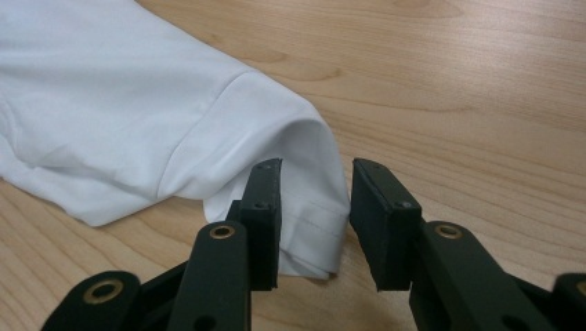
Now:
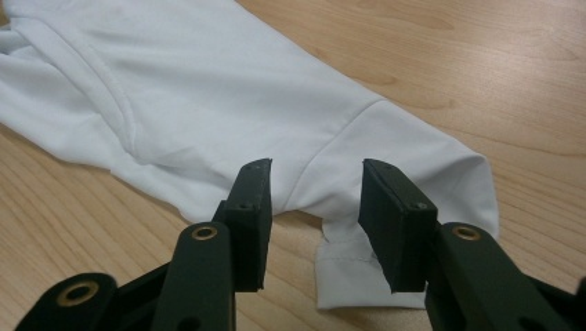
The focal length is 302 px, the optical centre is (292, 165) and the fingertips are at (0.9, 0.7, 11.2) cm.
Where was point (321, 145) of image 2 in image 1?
[189, 127]
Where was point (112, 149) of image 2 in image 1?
[5, 156]
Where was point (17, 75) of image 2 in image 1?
out of view
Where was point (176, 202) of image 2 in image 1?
[60, 200]
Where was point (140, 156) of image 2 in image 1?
[26, 160]
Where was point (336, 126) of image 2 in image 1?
[204, 105]
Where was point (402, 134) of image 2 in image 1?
[263, 103]
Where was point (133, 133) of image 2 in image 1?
[15, 137]
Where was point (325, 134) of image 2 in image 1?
[195, 115]
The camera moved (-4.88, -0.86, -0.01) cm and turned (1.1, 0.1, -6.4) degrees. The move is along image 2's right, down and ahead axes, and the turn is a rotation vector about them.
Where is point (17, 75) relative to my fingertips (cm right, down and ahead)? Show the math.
Same point in image 1: out of view, so can't triangulate
Estimated depth ~ 17.3 cm
Right of the camera ~ -15.9 cm
Down from the camera ~ -5.2 cm
From the fingertips = (right, down, depth) - fingertips = (-15.9, -5.2, 17.3) - (0.9, 0.7, 11.2) = (-16.8, -5.9, 6.1) cm
Between the fingers? no
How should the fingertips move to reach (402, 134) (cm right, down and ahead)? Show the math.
Same point in image 1: (263, 103)
Lens distortion: small
Without the rotation = (263, 103) rotated by (-1.1, -0.1, 6.4) degrees = (269, 106)
Shift in x = 269 - 402 = -133 px
Pixels from centre = 269 - 292 = -23 px
Depth = (focal length * move right - pixels from centre * move ahead) / shift = (302 * (-4.88) - (-23) * (-0.01)) / (-133) = (-1473.76 - 0.23) / (-133) = -1473.99 / (-133) = 11.1 cm
Right of the camera = (x - centre x) * depth / focal length = (402 - 292) * 11.1 / 302 = 4.0 cm
Down from the camera = (y - centre y) * depth / focal length = (134 - 165) * 11.1 / 302 = -1.1 cm
From the fingertips = (right, down, depth) - fingertips = (4.0, -1.1, 11.1) - (0.9, 0.7, 11.2) = (3.1, -1.8, -0.1) cm
Between the fingers? maybe
